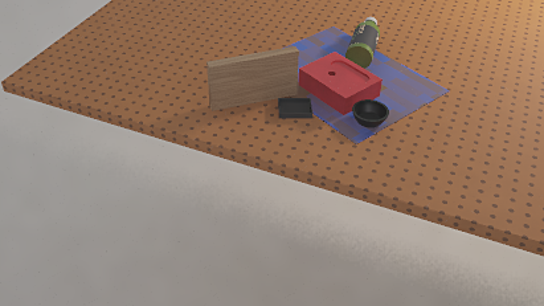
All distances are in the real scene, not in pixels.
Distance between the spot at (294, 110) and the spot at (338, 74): 4.6 inches
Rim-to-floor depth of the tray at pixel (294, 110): 0.4 inches
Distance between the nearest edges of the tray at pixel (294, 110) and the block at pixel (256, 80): 0.6 inches
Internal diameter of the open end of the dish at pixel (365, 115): 2.4 inches
